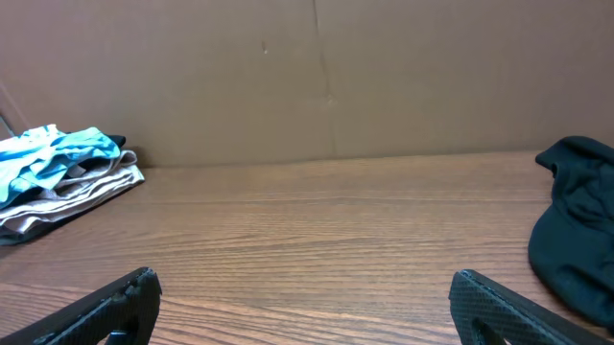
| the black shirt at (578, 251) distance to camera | 305 mm |
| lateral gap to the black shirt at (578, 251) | 270 mm right |
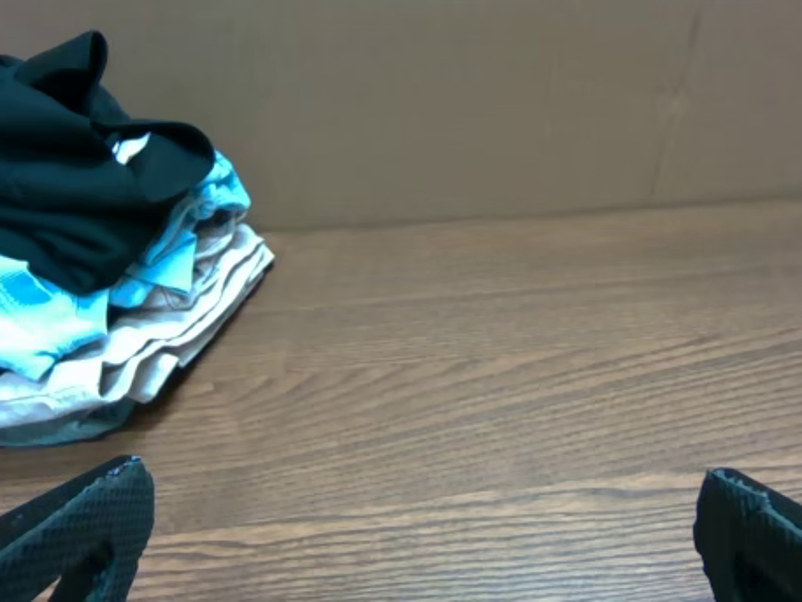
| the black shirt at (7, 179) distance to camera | 311 mm |
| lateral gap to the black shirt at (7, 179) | 232 mm left |
